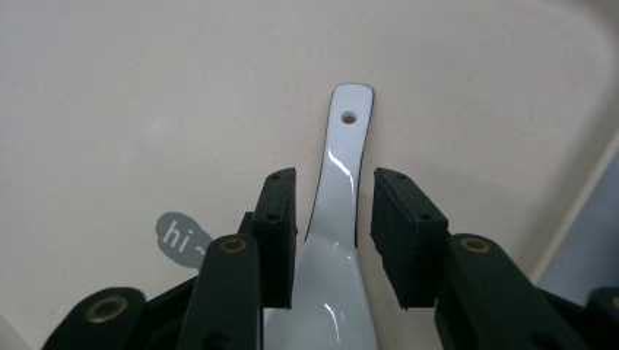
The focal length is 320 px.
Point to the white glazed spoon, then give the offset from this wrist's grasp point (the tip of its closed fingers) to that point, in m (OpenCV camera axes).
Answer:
[336,219], offset (0.000, 0.008, -0.012)

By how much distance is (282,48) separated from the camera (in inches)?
5.79

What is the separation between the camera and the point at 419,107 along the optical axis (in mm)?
130

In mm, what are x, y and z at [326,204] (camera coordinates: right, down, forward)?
(6, 10, 104)

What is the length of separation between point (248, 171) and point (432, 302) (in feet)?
0.291

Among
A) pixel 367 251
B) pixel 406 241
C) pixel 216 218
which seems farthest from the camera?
pixel 216 218

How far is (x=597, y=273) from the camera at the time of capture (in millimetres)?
108

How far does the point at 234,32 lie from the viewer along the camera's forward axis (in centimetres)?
15.4

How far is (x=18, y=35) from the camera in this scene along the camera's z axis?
17.7cm

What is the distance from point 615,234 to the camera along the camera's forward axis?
0.362ft

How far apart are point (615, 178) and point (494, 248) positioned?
0.088m

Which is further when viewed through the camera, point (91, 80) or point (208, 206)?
point (91, 80)

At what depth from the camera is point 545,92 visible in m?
0.123

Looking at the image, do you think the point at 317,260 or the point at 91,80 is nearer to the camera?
the point at 317,260

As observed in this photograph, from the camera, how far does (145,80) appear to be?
0.155 m

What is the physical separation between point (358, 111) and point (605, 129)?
3.45 inches

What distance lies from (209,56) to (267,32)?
0.100ft

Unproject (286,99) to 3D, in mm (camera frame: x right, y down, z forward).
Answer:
(-10, -33, 141)
